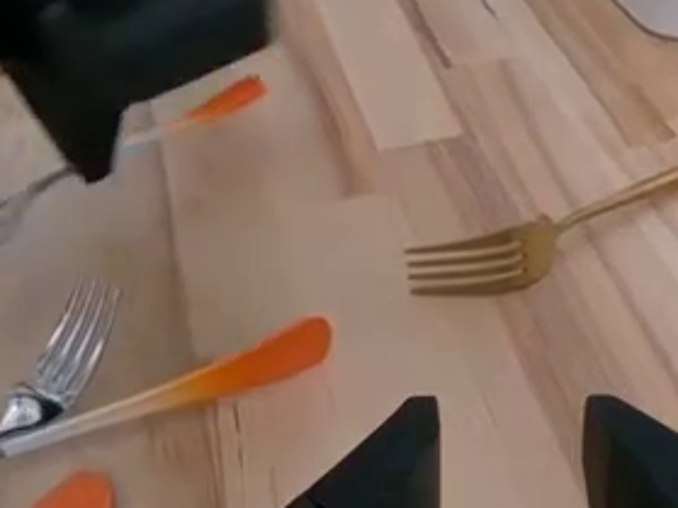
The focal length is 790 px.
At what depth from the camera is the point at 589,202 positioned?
1.081ft

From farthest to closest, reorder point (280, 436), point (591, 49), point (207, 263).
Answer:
point (591, 49) → point (207, 263) → point (280, 436)

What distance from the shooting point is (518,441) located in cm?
25.6

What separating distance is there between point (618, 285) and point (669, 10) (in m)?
0.182

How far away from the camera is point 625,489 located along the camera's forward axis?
3.28 inches

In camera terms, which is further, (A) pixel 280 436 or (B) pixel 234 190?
(B) pixel 234 190

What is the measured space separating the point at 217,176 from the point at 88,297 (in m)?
0.078

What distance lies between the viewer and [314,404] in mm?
273

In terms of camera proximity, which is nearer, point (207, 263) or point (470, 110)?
point (207, 263)

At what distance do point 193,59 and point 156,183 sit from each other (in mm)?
144

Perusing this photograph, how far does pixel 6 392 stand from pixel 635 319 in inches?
8.93

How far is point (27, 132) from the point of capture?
38.4cm

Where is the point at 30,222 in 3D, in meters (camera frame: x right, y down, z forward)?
(-0.124, -0.012, 0.343)

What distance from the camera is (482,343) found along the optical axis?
0.934 feet

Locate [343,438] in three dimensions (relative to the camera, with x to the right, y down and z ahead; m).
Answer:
(0.002, 0.062, 0.263)

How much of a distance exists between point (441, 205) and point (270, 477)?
0.451 ft

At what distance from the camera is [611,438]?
0.088 meters

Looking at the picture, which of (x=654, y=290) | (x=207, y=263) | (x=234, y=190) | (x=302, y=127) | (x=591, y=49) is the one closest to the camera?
(x=654, y=290)

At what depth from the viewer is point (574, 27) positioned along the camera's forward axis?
1.375 feet

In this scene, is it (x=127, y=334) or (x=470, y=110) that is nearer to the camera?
(x=127, y=334)

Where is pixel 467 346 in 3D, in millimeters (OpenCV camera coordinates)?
(48, 34, 284)

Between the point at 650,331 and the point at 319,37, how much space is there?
23.6cm

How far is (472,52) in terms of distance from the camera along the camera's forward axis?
1.338ft
